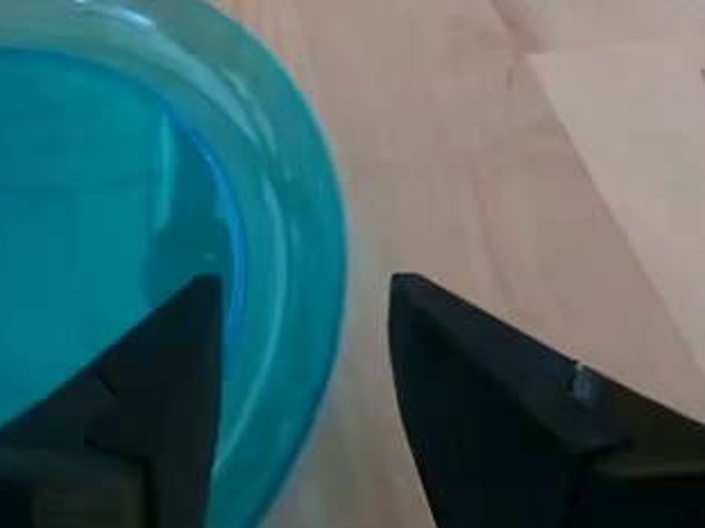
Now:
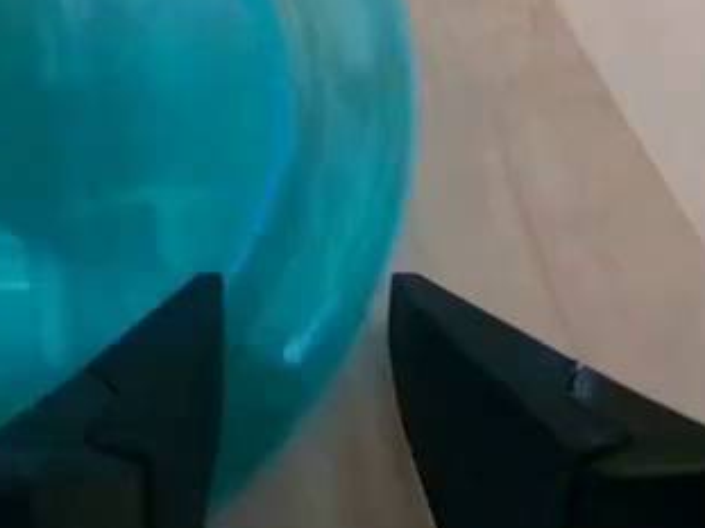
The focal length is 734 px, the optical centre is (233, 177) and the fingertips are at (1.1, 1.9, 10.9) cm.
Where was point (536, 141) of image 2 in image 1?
[507, 196]
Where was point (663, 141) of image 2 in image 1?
[622, 194]
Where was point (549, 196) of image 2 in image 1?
[518, 247]
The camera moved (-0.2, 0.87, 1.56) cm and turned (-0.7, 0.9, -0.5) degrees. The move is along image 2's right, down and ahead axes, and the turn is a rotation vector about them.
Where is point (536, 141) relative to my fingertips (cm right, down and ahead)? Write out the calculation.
Same point in image 1: (507, 196)
Lens distortion: small
Without the rotation = (507, 196) rotated by (0.7, -0.9, 0.5) degrees = (494, 189)
Disparity in y = 189 - 141 = 48 px
Pixels from centre = 189 - 177 = 12 px
Depth = (focal length · move down - pixels from centre · move ahead) / disparity = (734 · 0.87 - 12 · 1.56) / 48 = (638.58 - 18.72) / 48 = 619.86 / 48 = 12.9 cm
Right of the camera = (x - centre x) · depth / focal length = (536 - 233) · 12.9 / 734 = 5.3 cm
Down from the camera = (y - centre y) · depth / focal length = (141 - 177) · 12.9 / 734 = -0.6 cm
From the fingertips = (right, down, depth) - fingertips = (5.3, -0.6, 12.9) - (1.1, 1.9, 10.9) = (4.2, -2.5, 2.0) cm
Between the fingers? no
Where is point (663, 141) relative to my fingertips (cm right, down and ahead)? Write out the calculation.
Same point in image 1: (622, 194)
Lens distortion: small
Without the rotation = (622, 194) rotated by (0.7, -0.9, 0.5) degrees = (607, 188)
Disparity in x = 607 - 663 = -56 px
Pixels from centre = 607 - 233 = 374 px
Depth = (focal length · move right - pixels from centre · move ahead) / disparity = (734 · (-0.2) - 374 · 1.56) / (-56) = (-146.8 - 583.44) / (-56) = -730.24 / (-56) = 13.0 cm
Right of the camera = (x - centre x) · depth / focal length = (663 - 233) · 13.0 / 734 = 7.6 cm
Down from the camera = (y - centre y) · depth / focal length = (141 - 177) · 13.0 / 734 = -0.6 cm
From the fingertips = (right, down, depth) - fingertips = (7.6, -0.6, 13.0) - (1.1, 1.9, 10.9) = (6.5, -2.5, 2.1) cm
Between the fingers? no
